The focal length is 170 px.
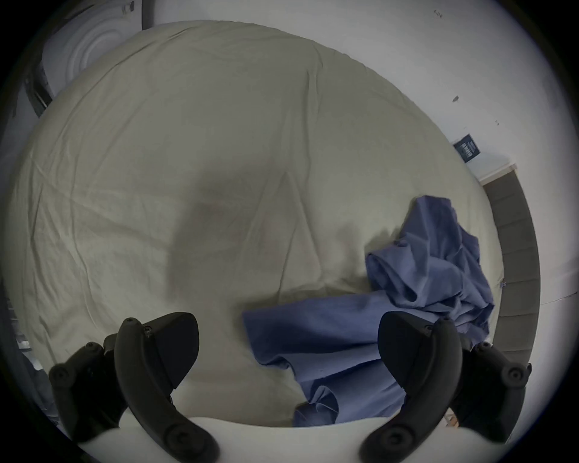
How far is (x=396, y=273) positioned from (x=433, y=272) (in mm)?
97

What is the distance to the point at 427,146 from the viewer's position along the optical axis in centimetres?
30.6

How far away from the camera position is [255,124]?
158 mm

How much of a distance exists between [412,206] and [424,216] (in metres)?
0.024

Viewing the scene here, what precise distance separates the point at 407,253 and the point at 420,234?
44 mm

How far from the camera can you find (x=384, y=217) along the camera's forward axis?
0.589 ft

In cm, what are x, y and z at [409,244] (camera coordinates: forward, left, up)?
(18.2, -15.0, -1.5)

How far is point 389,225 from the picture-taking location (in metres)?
0.179

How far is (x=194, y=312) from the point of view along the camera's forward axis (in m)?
0.105

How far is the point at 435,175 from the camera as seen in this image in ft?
0.894

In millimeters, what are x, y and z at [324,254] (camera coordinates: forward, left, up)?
(146, -30, -19)

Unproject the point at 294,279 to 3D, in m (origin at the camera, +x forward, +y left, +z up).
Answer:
(0.133, -0.004, -0.038)

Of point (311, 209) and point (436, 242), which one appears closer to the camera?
point (311, 209)

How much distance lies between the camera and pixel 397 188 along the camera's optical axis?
20.3cm

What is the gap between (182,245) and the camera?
4.49 inches

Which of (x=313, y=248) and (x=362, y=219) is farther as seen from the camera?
(x=362, y=219)

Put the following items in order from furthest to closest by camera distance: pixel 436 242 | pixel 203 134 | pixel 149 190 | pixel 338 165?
pixel 436 242 > pixel 338 165 > pixel 203 134 > pixel 149 190

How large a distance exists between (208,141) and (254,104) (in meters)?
0.080

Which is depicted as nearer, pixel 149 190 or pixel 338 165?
pixel 149 190

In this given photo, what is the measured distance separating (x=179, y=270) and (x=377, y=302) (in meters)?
0.178

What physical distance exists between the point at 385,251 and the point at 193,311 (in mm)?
187

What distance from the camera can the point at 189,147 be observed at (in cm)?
13.1

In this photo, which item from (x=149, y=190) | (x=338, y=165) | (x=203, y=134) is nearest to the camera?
(x=149, y=190)
